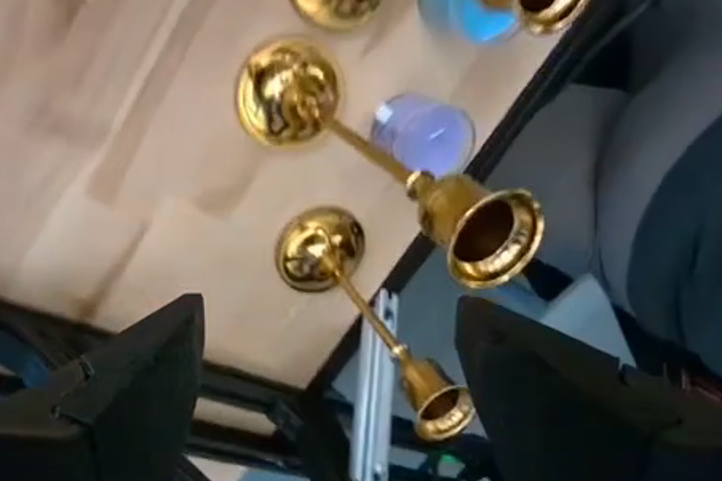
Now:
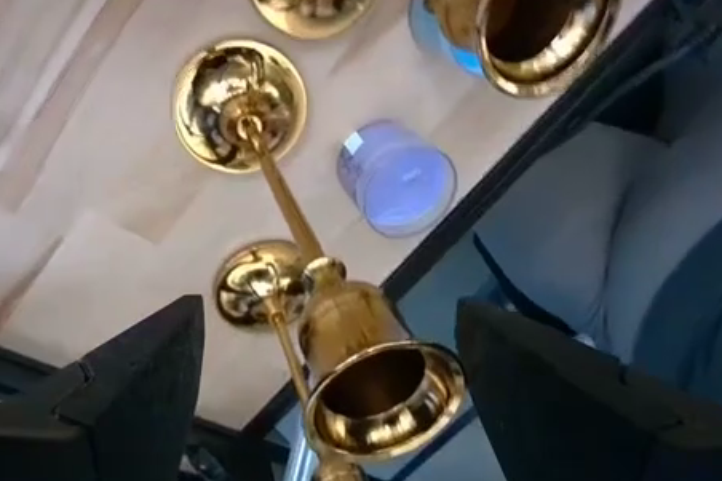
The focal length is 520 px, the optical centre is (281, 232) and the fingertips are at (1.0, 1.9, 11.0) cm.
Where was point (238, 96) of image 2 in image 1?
[292, 85]
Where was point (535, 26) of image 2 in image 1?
out of view
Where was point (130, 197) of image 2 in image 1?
[202, 181]
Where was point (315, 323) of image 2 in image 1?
[431, 208]
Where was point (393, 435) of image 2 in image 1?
[502, 265]
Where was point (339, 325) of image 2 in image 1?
[447, 204]
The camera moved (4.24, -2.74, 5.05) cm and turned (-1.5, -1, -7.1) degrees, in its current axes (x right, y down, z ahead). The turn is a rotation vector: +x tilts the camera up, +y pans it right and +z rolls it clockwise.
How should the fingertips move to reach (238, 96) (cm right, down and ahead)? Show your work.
Same point in image 1: (292, 85)
Lens distortion: small
Without the rotation = (292, 85) rotated by (1.5, 1, 7.1) degrees = (320, 73)
Disparity in x = 320 - 238 = 82 px
Pixels from centre = 320 - 281 = 39 px
Depth = (focal length * move right - pixels from centre * move ahead) / disparity = (520 * 4.24 - 39 * 5.05) / 82 = (2204.8 - 196.95) / 82 = 2007.85 / 82 = 24.5 cm
Right of the camera = (x - centre x) * depth / focal length = (238 - 281) * 24.5 / 520 = -2.0 cm
Down from the camera = (y - centre y) * depth / focal length = (96 - 232) * 24.5 / 520 = -6.4 cm
Offset = (right, down, depth) - fingertips = (-2.0, -6.4, 24.5) - (1.0, 1.9, 11.0) = (-3.0, -8.3, 13.5) cm
Between the fingers? no
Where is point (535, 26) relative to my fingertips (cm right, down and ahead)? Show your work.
Same point in image 1: out of view, so can't triangulate
Depth ~ 11.4 cm
Right of the camera ~ 5.7 cm
Down from the camera ~ -4.6 cm
Offset = (right, down, depth) - fingertips = (5.7, -4.6, 11.4) - (1.0, 1.9, 11.0) = (4.7, -6.5, 0.4) cm
Between the fingers? no
